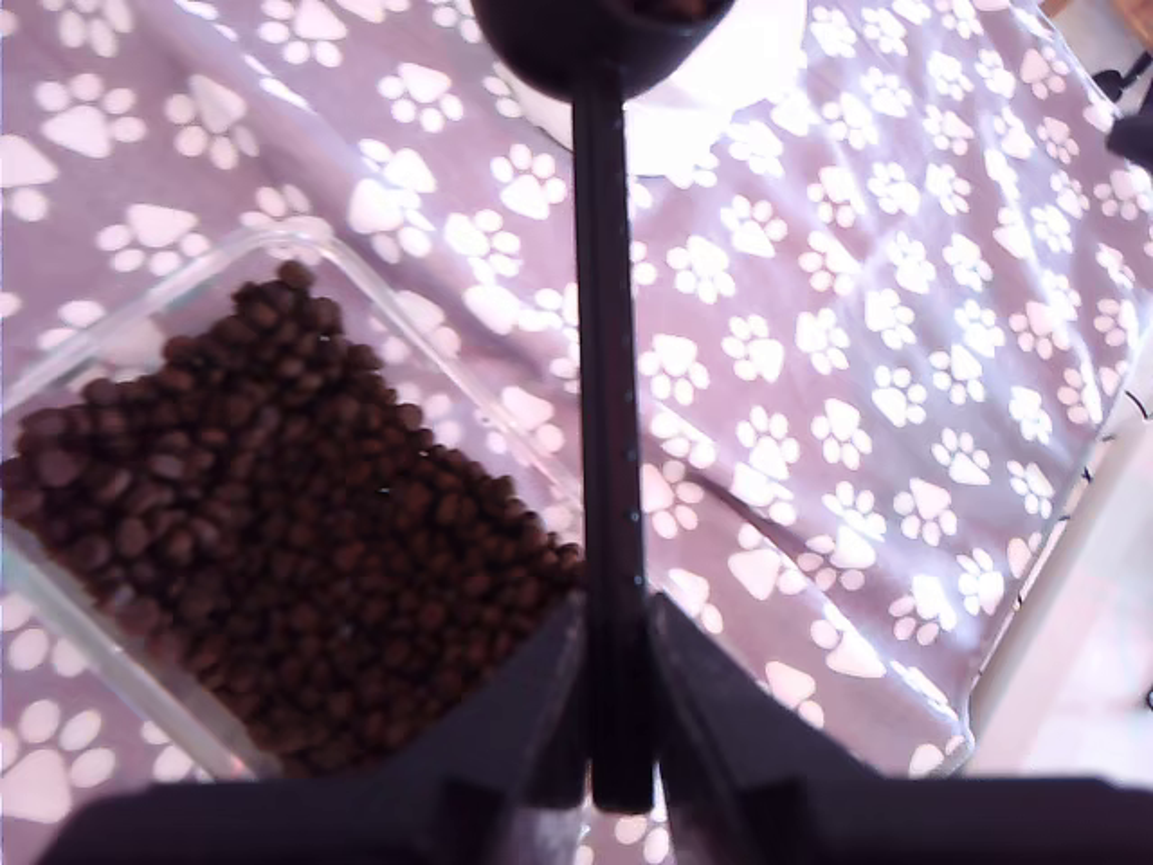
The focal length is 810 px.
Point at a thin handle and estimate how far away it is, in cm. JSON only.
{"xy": [615, 536], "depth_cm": 12.0}
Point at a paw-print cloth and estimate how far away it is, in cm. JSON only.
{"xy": [894, 283], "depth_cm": 41.7}
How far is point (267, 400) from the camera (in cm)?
24.1
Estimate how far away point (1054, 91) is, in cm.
52.1
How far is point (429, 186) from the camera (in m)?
0.325
